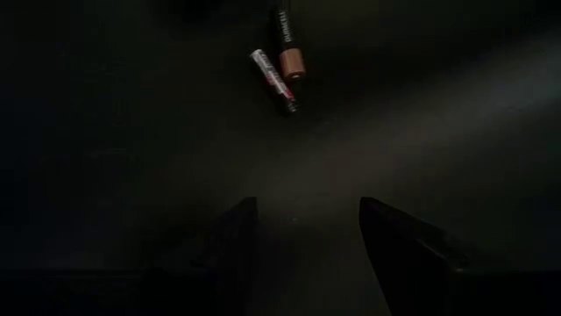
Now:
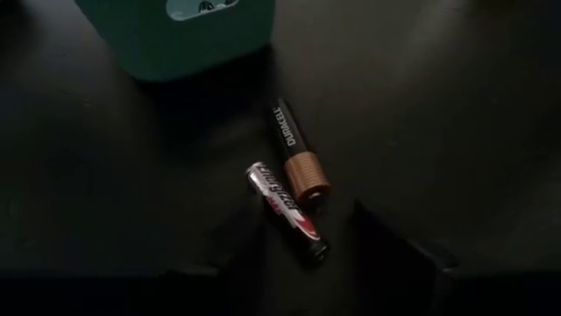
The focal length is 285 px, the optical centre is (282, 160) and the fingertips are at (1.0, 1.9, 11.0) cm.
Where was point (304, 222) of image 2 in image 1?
[286, 90]
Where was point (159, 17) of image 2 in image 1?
out of view
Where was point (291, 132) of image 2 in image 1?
[289, 32]
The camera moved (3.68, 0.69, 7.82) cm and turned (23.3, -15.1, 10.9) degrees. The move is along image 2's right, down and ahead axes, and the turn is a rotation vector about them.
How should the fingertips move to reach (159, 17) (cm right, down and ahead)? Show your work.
Same point in image 1: out of view, so can't triangulate
Depth ≈ 12.0 cm
Right of the camera = (x − centre x) × depth ÷ focal length = (159 − 282) × 12.0 ÷ 285 = -5.2 cm
Down from the camera = (y − centre y) × depth ÷ focal length = (17 − 160) × 12.0 ÷ 285 = -6.0 cm
Offset = (right, down, depth) − fingertips = (-5.2, -6.0, 12.0) − (1.0, 1.9, 11.0) = (-6.2, -7.9, 1.0) cm
Would the fingertips close on that exact spot? no
